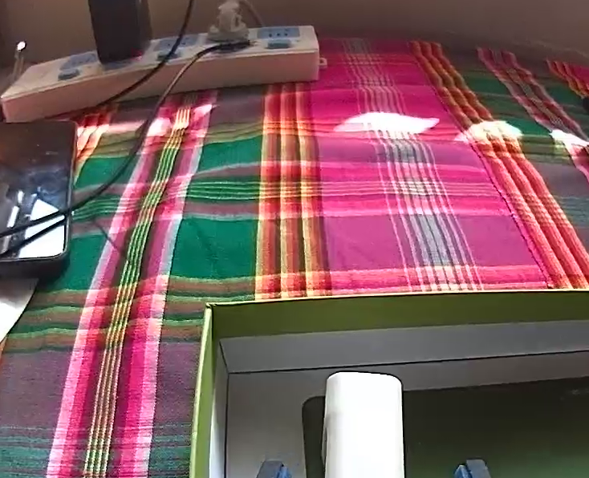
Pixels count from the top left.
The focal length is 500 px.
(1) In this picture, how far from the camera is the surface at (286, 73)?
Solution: 14.1 inches
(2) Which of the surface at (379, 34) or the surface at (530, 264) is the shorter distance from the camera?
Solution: the surface at (530, 264)
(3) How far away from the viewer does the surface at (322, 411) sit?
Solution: 6.0 inches
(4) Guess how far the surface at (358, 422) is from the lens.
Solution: 4.5 inches
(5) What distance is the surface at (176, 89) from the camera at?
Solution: 14.1 inches
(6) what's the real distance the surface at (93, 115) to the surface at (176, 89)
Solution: 2.5 inches
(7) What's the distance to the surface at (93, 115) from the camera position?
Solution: 13.6 inches
